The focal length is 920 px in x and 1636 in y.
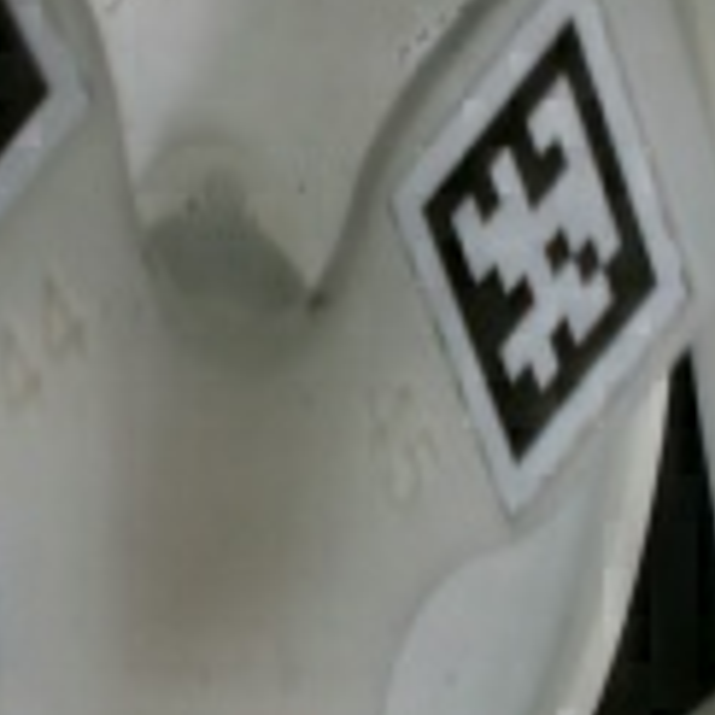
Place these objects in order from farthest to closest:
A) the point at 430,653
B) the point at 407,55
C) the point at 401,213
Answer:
the point at 430,653 → the point at 407,55 → the point at 401,213

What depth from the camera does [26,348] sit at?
3.61 inches

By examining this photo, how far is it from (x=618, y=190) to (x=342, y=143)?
10.7cm

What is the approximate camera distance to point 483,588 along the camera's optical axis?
21.9cm

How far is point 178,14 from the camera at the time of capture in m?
0.192

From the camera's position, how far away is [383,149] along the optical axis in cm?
9.6

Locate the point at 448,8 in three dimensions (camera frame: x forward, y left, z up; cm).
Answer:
(19.9, -2.0, 4.2)

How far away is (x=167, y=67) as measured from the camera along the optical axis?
193 millimetres

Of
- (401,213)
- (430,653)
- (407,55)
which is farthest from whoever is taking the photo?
(430,653)

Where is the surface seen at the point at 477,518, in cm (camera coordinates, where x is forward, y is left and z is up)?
(10.1, -1.3, -1.0)

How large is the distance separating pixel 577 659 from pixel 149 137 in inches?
4.58

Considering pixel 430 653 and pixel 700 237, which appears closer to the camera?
pixel 700 237

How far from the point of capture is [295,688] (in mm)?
100

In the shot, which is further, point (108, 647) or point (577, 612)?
point (577, 612)

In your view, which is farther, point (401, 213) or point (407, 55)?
point (407, 55)

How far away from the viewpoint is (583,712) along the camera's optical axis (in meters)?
0.214

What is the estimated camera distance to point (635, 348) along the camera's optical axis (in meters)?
0.101

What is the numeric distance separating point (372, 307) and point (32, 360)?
3.3 centimetres

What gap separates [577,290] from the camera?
0.100 m

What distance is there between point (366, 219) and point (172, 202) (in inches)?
4.26

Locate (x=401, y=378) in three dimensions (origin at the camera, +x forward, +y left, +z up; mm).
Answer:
(97, -5, -1)
